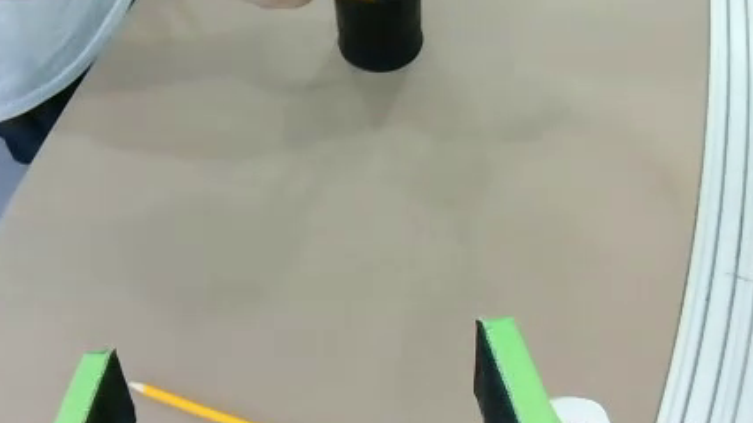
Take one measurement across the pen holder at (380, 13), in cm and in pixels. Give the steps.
Actual size: about 7.3 cm
Edge pixels: (334, 3), (419, 5)
Size in pixels = sqrt((419 - 334)^2 + (5 - 3)^2) = 85 px
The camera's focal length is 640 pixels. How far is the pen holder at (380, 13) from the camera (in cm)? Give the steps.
Depth = focal length * actual size / size in pixels = 640 * 7.3 / 85 = 55.0 cm
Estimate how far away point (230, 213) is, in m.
0.550
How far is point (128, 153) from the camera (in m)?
0.595
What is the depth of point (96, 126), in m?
0.616
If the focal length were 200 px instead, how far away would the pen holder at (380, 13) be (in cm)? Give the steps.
Depth = focal length * actual size / size in pixels = 200 * 7.3 / 85 = 17.2 cm
